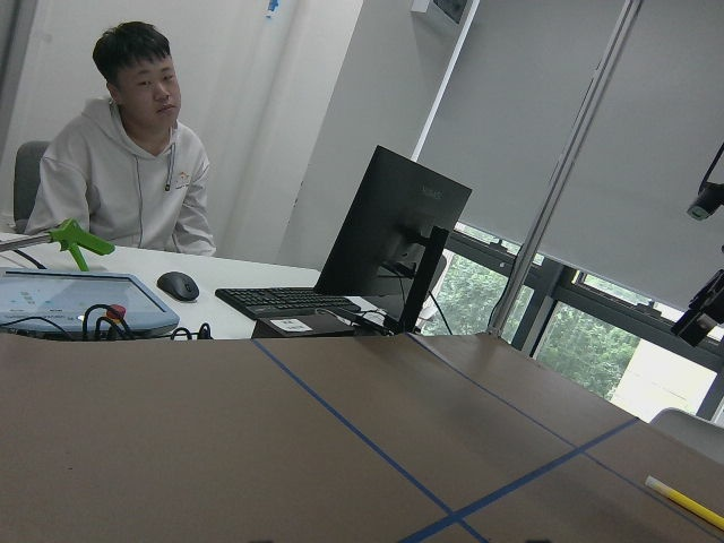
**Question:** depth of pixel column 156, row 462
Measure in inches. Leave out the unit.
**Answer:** 18.5

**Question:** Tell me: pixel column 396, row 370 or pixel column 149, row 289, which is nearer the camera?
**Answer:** pixel column 396, row 370

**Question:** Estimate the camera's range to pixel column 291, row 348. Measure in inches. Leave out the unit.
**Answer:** 32.4

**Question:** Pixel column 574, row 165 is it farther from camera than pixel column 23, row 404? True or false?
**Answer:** True

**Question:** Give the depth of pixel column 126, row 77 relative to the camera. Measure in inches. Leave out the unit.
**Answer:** 47.4

